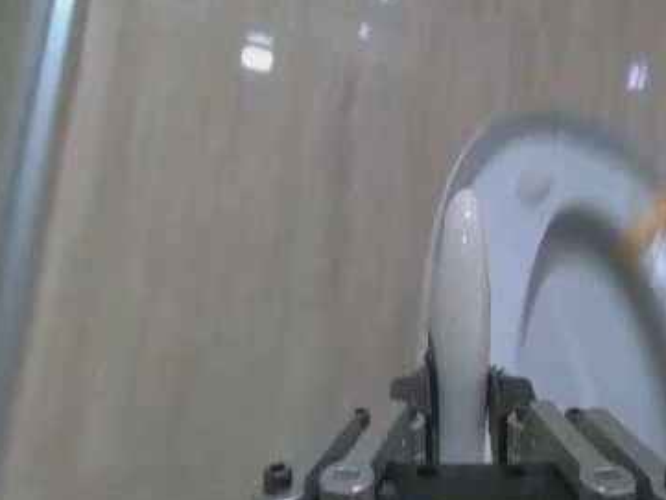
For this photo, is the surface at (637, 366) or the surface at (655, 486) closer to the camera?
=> the surface at (655, 486)
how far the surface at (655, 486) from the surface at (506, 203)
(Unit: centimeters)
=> ~48.3 cm
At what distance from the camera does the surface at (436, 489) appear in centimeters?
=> ~13.0 cm
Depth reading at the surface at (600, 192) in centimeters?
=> ~60.8 cm
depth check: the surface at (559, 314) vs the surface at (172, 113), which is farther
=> the surface at (172, 113)
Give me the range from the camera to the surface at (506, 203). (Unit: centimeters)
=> ~58.5 cm
